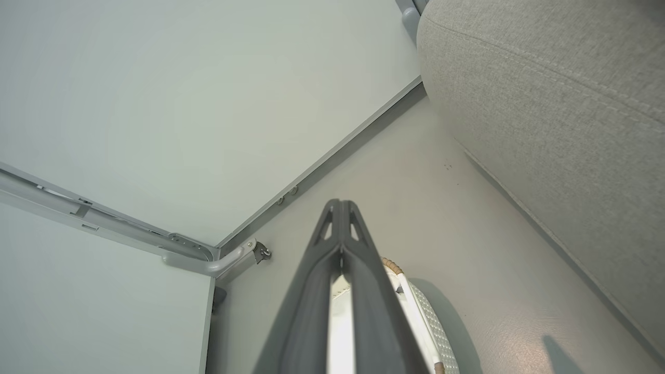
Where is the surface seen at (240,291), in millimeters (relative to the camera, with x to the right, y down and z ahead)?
(-310, 357, 855)

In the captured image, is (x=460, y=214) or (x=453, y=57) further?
(x=460, y=214)

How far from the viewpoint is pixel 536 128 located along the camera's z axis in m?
0.20

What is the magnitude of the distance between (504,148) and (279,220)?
29.93 inches

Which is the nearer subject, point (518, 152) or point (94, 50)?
point (518, 152)

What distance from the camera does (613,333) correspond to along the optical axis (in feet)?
0.99

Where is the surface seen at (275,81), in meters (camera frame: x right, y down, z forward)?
(-0.138, -0.253, 0.614)

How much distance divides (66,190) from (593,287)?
1.15 metres

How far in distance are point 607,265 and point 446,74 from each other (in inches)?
9.76

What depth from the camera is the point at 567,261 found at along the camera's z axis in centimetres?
36.7

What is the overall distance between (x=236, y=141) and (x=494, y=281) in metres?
0.66

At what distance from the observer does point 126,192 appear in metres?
0.72

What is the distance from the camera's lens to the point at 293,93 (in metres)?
0.64

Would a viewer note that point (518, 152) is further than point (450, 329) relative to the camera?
No

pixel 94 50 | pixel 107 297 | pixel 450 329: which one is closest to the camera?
pixel 450 329

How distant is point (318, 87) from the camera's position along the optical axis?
643mm

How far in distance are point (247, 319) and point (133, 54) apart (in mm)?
736

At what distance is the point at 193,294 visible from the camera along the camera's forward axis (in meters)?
0.76

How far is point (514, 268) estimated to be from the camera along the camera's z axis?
0.41 m

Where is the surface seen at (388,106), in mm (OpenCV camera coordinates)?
(159, -225, 717)

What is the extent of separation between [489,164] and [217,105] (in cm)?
59.1

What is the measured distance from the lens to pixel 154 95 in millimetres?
572

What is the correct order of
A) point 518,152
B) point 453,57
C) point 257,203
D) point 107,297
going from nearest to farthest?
1. point 518,152
2. point 453,57
3. point 107,297
4. point 257,203
